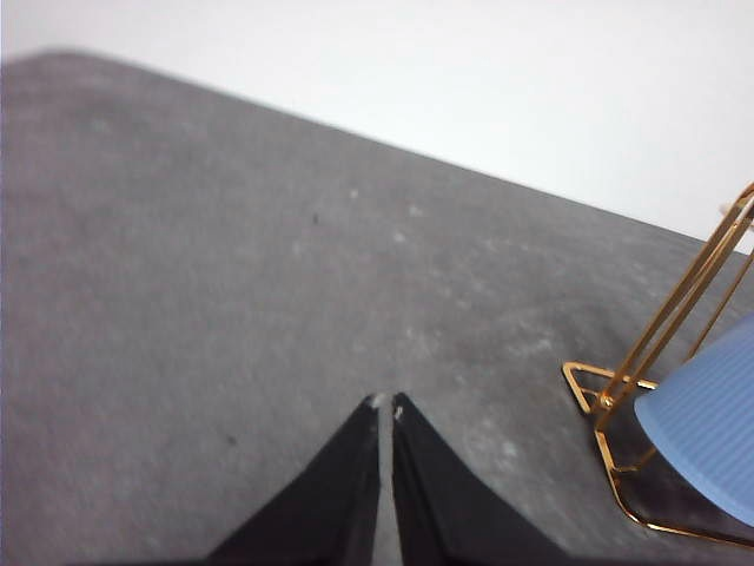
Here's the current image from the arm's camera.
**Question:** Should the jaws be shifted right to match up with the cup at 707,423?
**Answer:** Yes

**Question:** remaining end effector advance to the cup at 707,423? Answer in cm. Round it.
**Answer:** Roughly 11 centimetres ahead of the tips.

